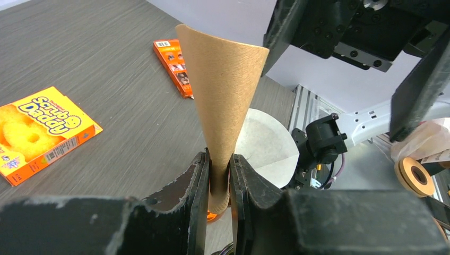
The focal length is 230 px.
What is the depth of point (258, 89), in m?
0.69
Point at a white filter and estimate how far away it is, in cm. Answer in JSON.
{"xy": [265, 143], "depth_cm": 29.6}
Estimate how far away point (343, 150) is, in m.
0.47
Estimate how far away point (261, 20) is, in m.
0.67
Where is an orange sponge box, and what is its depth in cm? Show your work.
Pixel: (37, 130)
Edge pixels: (18, 100), (56, 159)
Span in pixels = sqrt((56 - 18)^2 + (159 - 100)^2) = 70 px
Real span: about 11.2 cm
Distance = focal length * real span / span in pixels = 230 * 11.2 / 70 = 36.8 cm
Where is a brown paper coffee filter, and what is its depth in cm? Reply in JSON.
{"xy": [223, 90], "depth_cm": 9.7}
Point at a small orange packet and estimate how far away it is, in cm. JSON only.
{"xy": [174, 58], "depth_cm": 58.3}
